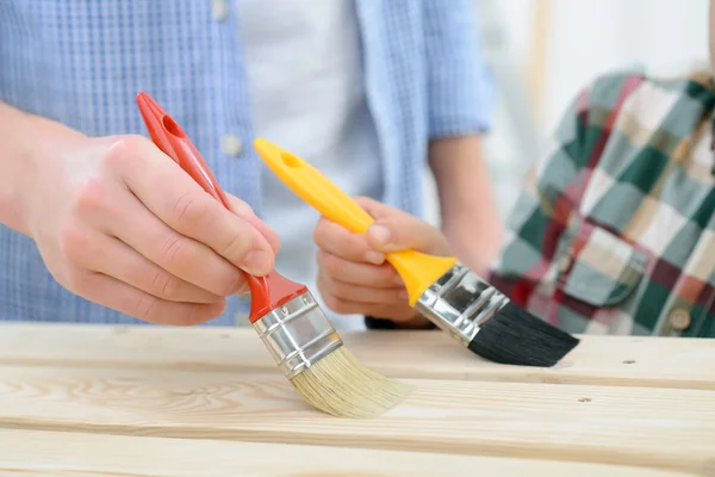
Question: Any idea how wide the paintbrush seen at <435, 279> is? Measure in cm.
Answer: Around 3.4 cm, I'd say.

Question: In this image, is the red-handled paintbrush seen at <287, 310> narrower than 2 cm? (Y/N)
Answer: N.

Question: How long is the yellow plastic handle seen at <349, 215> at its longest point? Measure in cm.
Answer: 13.1 cm.

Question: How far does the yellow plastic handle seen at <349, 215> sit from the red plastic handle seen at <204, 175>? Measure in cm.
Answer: I'd say 11.8 cm.

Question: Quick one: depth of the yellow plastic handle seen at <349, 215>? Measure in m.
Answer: It's 0.786 m away.

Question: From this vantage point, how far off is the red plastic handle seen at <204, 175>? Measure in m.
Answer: Around 0.697 m.

